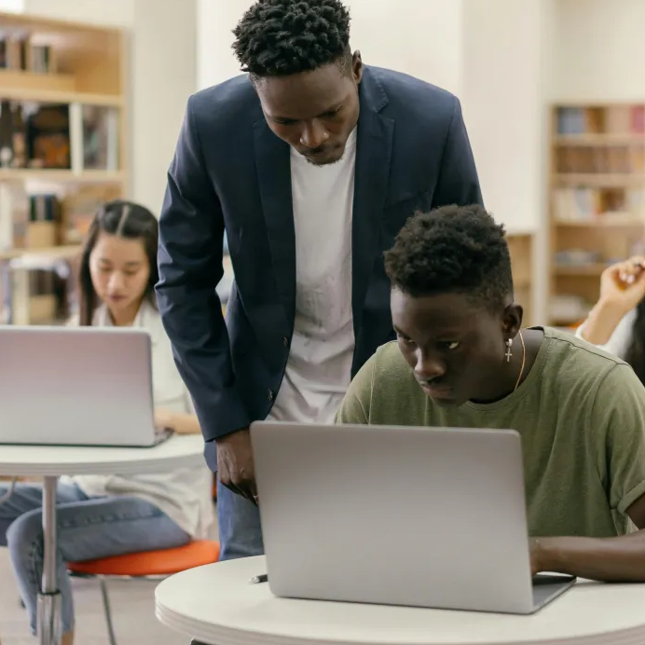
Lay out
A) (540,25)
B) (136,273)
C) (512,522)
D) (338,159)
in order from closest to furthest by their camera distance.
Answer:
(512,522), (338,159), (136,273), (540,25)

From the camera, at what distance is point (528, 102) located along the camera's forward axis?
47.2 feet

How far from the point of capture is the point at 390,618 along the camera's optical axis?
215 cm

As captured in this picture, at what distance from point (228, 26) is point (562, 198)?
9.76 ft

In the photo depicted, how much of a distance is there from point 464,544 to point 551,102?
1325 centimetres

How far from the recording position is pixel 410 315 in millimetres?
2419

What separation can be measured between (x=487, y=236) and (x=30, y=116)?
568 cm

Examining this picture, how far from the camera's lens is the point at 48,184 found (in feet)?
27.9

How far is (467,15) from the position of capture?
14.3 metres

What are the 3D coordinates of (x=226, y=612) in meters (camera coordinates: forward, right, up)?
(2.23, -0.11, -0.33)

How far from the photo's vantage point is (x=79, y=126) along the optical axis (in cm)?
820

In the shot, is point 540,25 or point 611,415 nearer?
point 611,415

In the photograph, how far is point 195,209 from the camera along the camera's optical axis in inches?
135

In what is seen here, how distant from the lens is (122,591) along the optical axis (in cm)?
633

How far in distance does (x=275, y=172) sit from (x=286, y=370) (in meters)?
0.39

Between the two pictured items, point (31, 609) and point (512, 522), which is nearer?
point (512, 522)

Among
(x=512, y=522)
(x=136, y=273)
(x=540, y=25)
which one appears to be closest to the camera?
(x=512, y=522)

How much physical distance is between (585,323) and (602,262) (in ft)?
32.9

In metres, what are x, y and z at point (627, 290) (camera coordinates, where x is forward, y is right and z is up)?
(5.36, 0.83, 0.09)

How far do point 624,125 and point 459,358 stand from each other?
1288 cm

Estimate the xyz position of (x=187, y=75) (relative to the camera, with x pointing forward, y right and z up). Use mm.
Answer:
(8553, -586, 1072)

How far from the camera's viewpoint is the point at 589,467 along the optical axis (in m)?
2.57

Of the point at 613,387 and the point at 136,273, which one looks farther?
the point at 136,273
